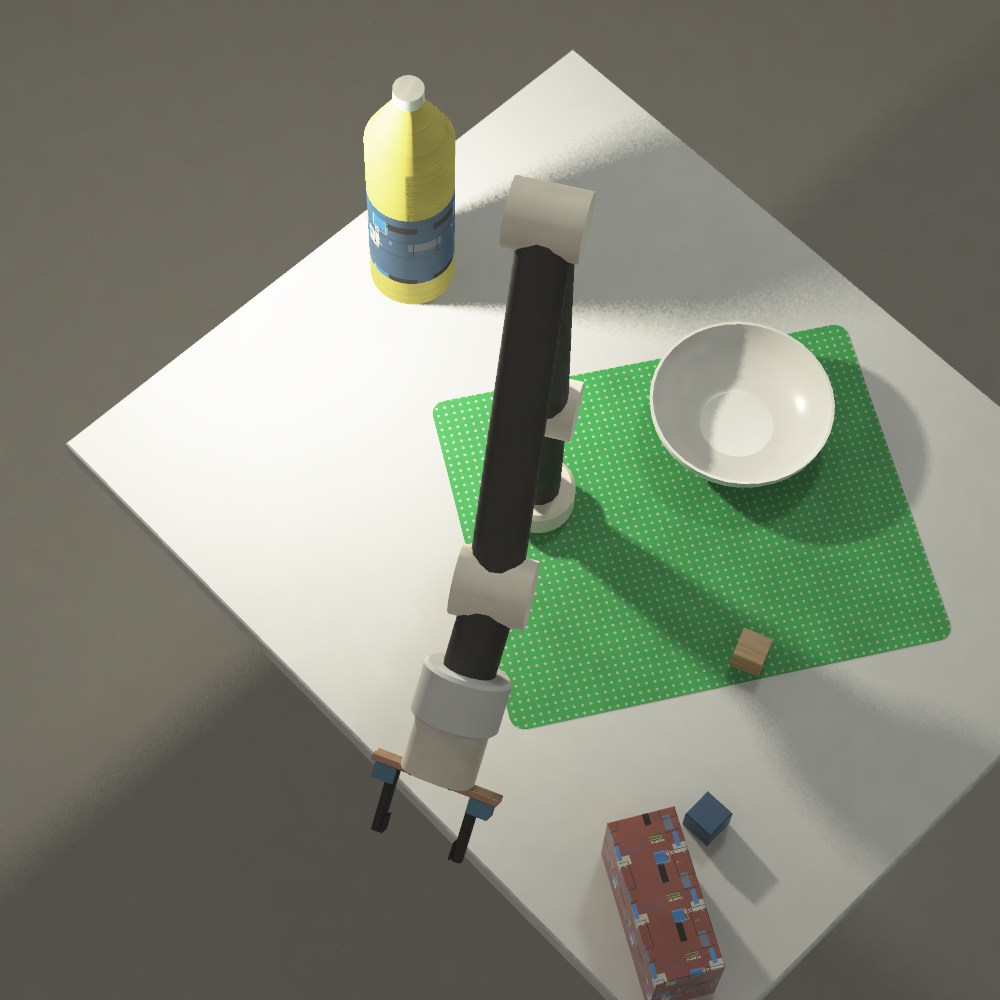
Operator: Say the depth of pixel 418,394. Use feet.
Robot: Approximately 7.6 feet.
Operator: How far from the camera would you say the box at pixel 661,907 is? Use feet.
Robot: I'd say 6.5 feet.
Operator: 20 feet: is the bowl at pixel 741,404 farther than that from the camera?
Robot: No
